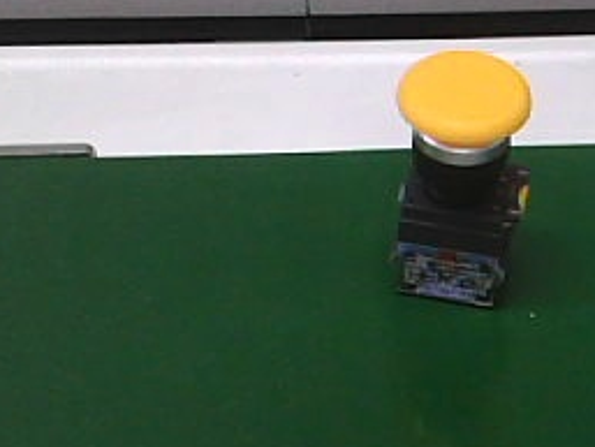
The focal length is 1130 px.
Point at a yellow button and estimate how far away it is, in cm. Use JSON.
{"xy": [464, 98], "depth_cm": 32.0}
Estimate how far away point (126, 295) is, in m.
0.368
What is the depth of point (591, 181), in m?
0.416
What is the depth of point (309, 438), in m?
0.335
